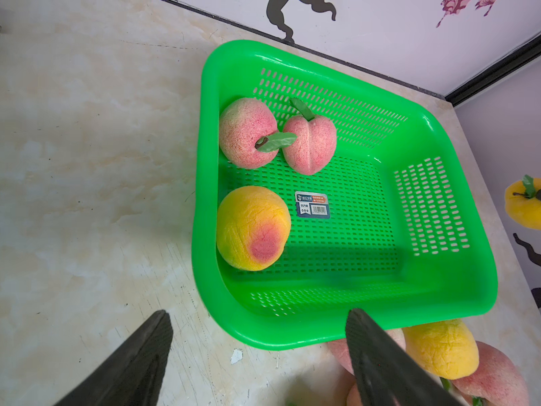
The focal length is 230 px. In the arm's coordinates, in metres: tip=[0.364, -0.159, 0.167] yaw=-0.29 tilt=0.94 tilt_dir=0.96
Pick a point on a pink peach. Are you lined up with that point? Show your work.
Pink peach: at (248, 120)
Where the gripper would land if lowered straight down: (220, 316)
Offset right in the image ≈ 0.023 m
Offset up in the image ≈ 0.163 m
Image right, in the arm's axes = (cos(yaw), sin(yaw)) = (cos(-0.29), sin(-0.29)) = (0.958, -0.286)
Image up, in the arm's axes = (-sin(yaw), cos(yaw)) = (0.286, 0.958)
Move = offset right * image right + offset up * image up = 0.023 * (0.958, -0.286) + 0.163 * (0.286, 0.958) = (0.069, 0.150) m
New position = tip + move = (0.364, -0.159) + (0.069, 0.150) = (0.433, -0.009) m
Length of the move = sqrt(0.069^2 + 0.150^2) = 0.165 m
Lined up (within 0.02 m)? 0.165 >= 0.02, so no
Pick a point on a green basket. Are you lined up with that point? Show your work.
Green basket: at (396, 258)
Where the gripper would land if lowered straight down: (220, 316)
Offset right in the image ≈ 0.301 m
Offset up in the image ≈ 0.064 m
Image right, in the arm's axes = (cos(yaw), sin(yaw)) = (cos(-0.29), sin(-0.29)) = (0.958, -0.286)
Image up, in the arm's axes = (-sin(yaw), cos(yaw)) = (0.286, 0.958)
Move = offset right * image right + offset up * image up = 0.301 * (0.958, -0.286) + 0.064 * (0.286, 0.958) = (0.307, -0.025) m
New position = tip + move = (0.364, -0.159) + (0.307, -0.025) = (0.671, -0.184) m
Length of the move = sqrt(0.307^2 + (-0.025)^2) = 0.308 m
Lined up (within 0.02 m)? 0.308 >= 0.02, so no
